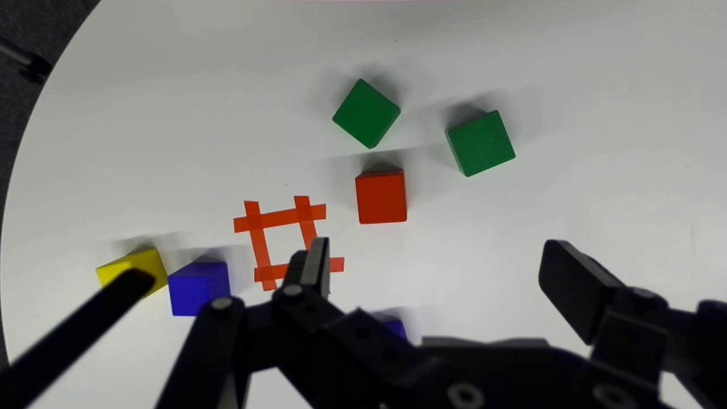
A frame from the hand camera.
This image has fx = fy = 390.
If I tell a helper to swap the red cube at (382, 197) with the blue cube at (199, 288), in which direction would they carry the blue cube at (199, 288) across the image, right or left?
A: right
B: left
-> A: right
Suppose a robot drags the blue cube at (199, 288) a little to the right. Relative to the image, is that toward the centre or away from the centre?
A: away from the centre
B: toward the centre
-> B: toward the centre
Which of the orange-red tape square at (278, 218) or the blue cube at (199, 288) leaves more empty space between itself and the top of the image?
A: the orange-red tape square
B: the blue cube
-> B: the blue cube
